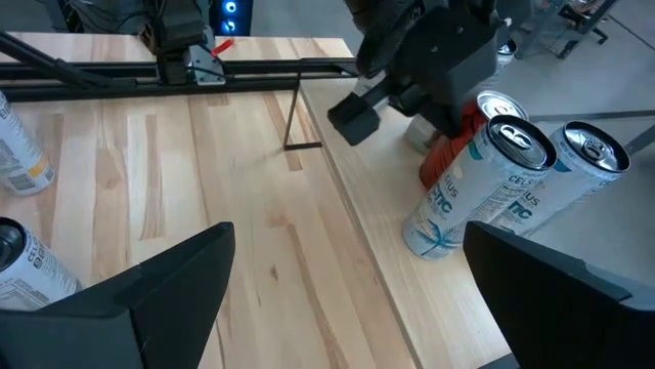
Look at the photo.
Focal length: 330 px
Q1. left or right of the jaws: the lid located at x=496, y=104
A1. Right.

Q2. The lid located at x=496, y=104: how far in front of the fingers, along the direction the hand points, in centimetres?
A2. Approx. 24.3 centimetres.

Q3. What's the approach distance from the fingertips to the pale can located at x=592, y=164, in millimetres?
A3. Approx. 142 millimetres.

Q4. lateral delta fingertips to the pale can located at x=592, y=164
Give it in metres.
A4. Right: 0.190 metres.

